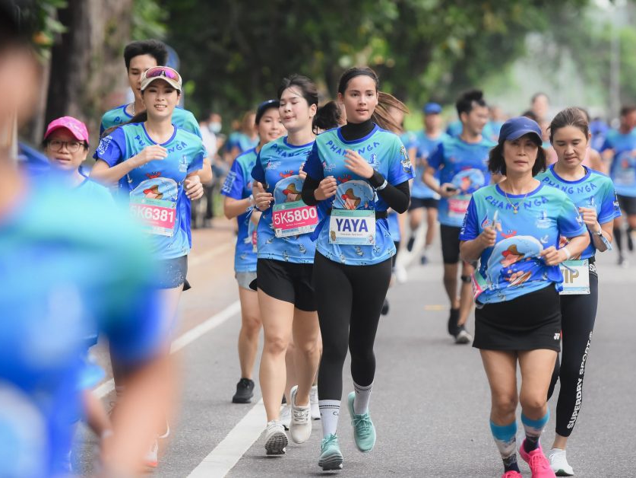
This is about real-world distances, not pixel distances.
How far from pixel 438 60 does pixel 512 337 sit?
58.1m

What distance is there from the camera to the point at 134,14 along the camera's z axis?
127 ft

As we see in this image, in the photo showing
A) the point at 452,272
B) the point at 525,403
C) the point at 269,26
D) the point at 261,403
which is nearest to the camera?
the point at 525,403

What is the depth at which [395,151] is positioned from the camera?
39.1ft

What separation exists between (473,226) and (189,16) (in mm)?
41046

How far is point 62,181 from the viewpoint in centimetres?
420

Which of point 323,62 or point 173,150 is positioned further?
point 323,62

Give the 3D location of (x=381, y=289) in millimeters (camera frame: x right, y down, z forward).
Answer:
(318, 252, 11867)

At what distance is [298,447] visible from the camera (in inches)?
512

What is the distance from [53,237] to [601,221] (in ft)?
28.6

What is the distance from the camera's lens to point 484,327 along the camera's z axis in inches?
431

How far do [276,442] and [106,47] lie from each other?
70.8 ft

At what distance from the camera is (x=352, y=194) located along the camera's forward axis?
1184 cm

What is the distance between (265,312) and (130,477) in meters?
8.67

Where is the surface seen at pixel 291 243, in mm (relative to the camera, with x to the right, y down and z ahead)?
(-143, 27, 12797)

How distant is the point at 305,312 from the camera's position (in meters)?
12.8

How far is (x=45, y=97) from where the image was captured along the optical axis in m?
36.8

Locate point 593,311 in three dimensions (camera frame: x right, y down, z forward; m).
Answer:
(1.37, 0.36, 11.84)

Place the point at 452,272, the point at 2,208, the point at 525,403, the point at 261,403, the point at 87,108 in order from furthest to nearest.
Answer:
the point at 87,108, the point at 452,272, the point at 261,403, the point at 525,403, the point at 2,208

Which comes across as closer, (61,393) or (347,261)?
(61,393)

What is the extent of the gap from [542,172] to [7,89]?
29.2 ft

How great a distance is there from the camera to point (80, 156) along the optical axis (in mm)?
11964
